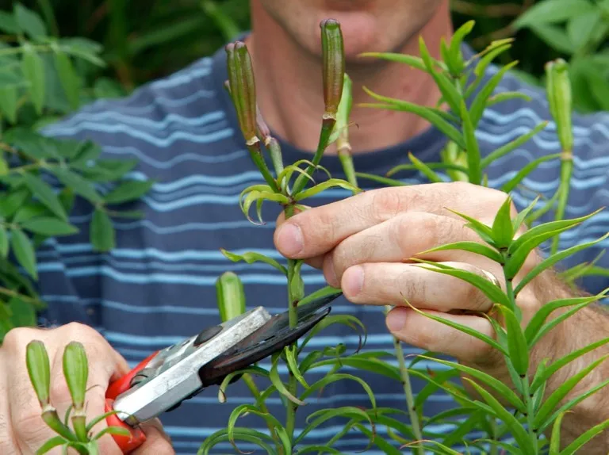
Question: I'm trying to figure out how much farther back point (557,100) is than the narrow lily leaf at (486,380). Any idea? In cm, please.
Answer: 16.6 cm

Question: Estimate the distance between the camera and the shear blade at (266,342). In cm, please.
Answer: 58.6 cm

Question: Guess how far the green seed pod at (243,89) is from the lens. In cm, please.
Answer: 55.0 cm

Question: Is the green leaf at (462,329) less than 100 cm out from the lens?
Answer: yes

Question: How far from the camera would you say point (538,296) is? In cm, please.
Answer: 68.6 cm

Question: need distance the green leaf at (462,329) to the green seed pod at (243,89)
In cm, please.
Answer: 12.6 cm

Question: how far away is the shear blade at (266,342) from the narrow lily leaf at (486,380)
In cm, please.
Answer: 10.1 cm

